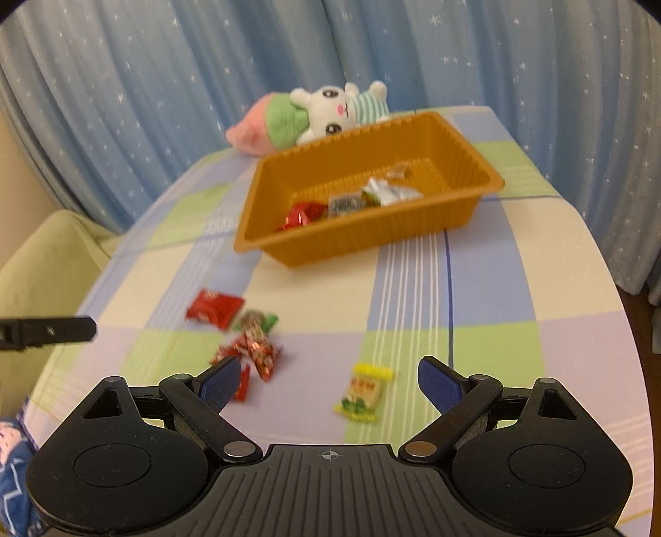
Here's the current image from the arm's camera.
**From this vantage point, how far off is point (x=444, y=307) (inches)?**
10.0 inches

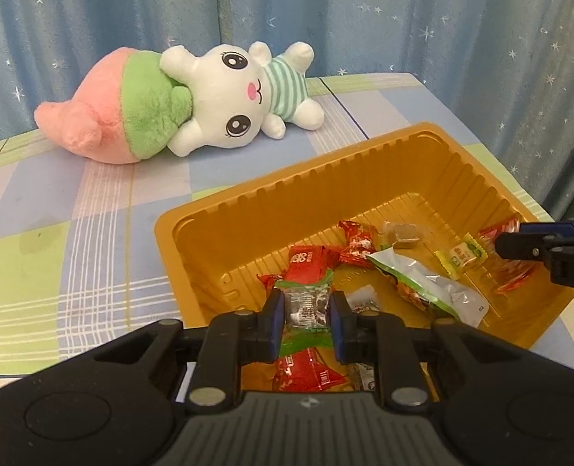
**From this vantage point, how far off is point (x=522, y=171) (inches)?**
40.5 inches

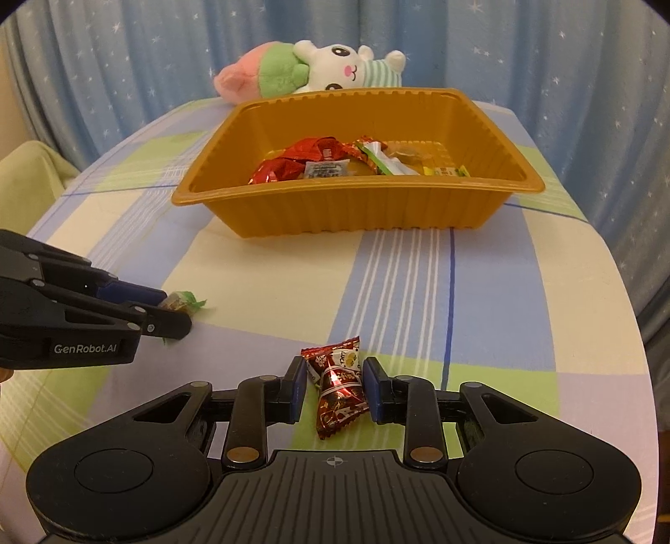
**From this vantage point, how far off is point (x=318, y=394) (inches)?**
5.8 inches

